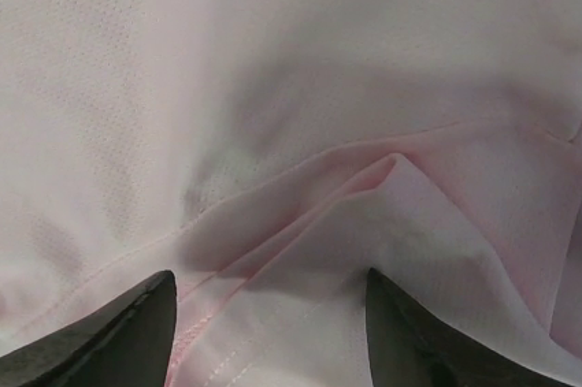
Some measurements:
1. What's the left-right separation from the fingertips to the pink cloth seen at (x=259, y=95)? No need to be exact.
left by 2 millimeters
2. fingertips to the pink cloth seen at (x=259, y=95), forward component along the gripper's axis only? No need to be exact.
about 25 millimeters
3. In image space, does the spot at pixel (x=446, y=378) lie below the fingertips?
yes
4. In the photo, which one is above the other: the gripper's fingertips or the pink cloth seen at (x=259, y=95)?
the pink cloth seen at (x=259, y=95)
